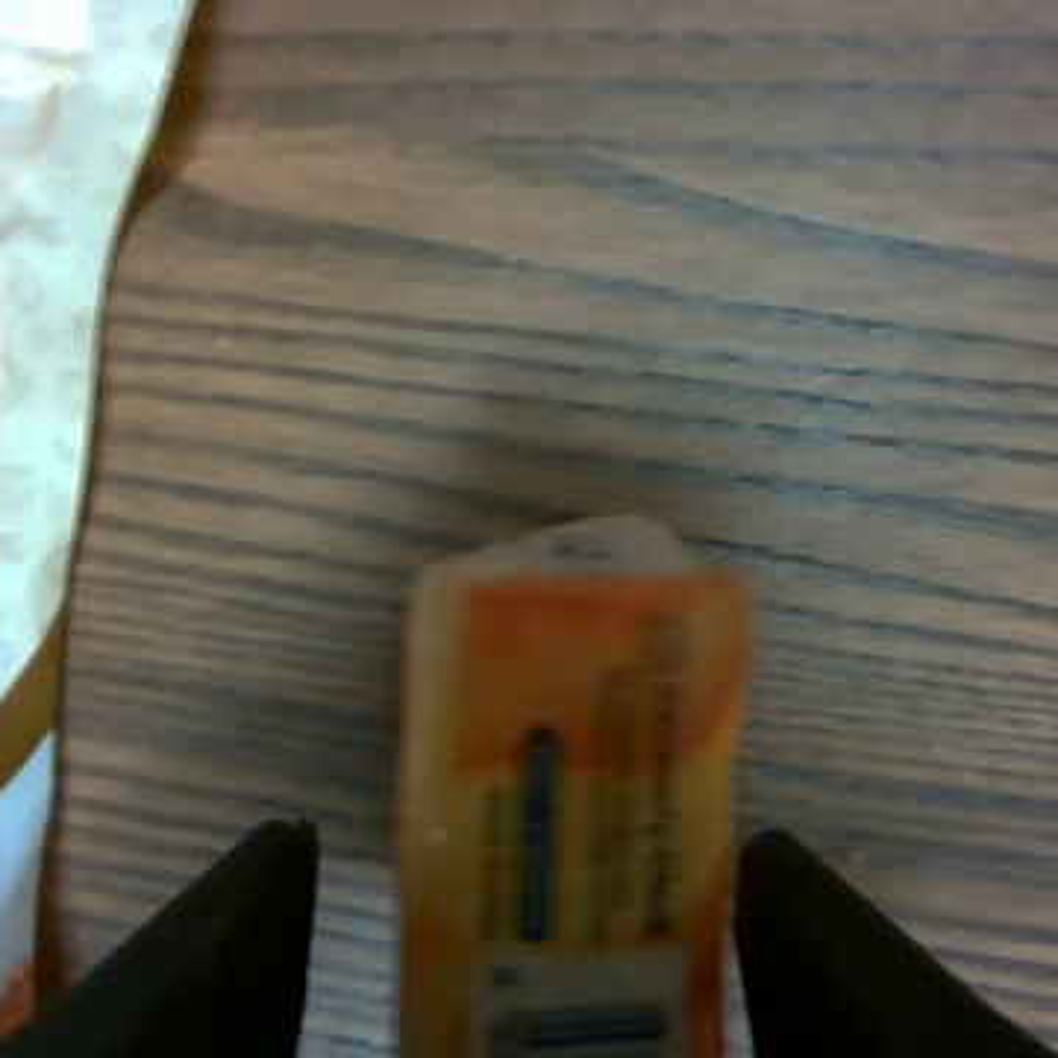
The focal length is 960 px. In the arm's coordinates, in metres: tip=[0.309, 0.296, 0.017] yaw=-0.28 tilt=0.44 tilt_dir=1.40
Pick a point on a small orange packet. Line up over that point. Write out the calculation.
Small orange packet: pixel (577, 780)
Spot straight below the gripper: (530, 875)
Offset right in the picture ≈ 0.005 m
Offset up in the picture ≈ 0.015 m
Picture right, in the arm's axes = (cos(yaw), sin(yaw)) = (cos(-0.28), sin(-0.28)) = (0.961, -0.276)
Picture up, in the arm's axes = (-sin(yaw), cos(yaw)) = (0.276, 0.961)
Move = offset right × picture right + offset up × picture up = 0.005 × (0.961, -0.276) + 0.015 × (0.276, 0.961) = (0.009, 0.013) m
Target = tip + move = (0.309, 0.296) + (0.009, 0.013) = (0.318, 0.309) m
Length of the move = √(0.009² + 0.013²) = 0.016 m
Lined up before moving (within 0.02 m)? 0.016 < 0.02, so yes
